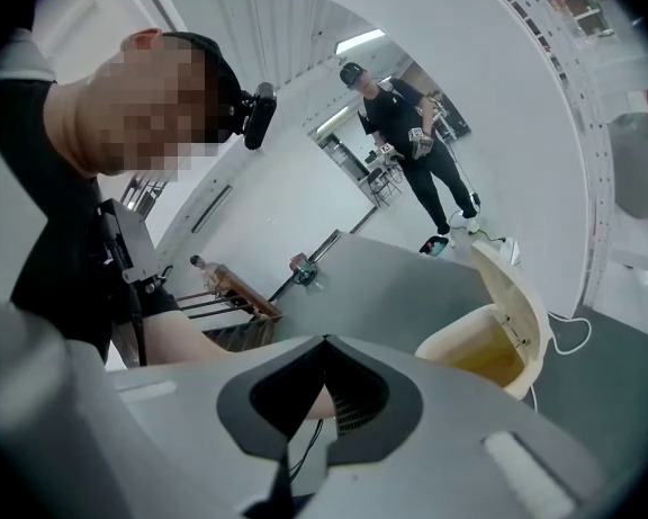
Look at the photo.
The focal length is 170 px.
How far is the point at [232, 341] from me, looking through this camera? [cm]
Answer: Approximately 218 centimeters.
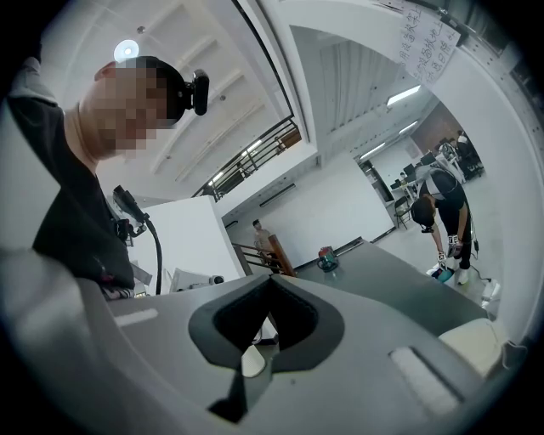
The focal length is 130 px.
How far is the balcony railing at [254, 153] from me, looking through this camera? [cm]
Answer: Approximately 345 centimeters.
